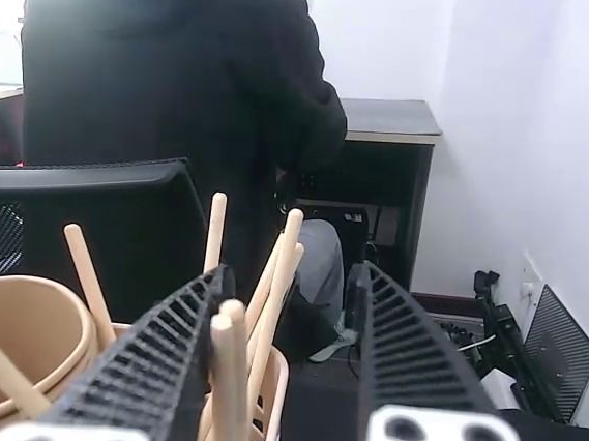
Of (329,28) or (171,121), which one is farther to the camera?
(329,28)

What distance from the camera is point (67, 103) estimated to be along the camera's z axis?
647 mm

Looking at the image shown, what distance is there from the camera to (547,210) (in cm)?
111.8

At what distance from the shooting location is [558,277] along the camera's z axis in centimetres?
103.0

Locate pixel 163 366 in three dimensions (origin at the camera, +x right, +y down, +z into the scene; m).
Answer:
(-0.027, 0.030, 0.097)

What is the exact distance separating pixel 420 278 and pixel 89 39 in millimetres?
1136

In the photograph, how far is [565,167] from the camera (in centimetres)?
106.0

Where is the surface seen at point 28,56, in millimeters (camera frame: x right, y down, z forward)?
(-375, -232, 652)

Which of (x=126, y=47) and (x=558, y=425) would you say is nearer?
(x=558, y=425)

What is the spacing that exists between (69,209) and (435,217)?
1.192 meters

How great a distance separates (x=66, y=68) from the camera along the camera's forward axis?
638 mm

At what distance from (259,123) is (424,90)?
82.6cm

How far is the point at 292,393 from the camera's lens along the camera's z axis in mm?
388

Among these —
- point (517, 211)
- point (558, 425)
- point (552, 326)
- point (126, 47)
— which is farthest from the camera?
point (517, 211)

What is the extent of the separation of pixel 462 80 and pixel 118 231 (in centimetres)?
114.6

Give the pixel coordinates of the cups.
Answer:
(16, 327)

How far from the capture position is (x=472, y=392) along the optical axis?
89 mm

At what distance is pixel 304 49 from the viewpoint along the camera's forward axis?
2.313ft
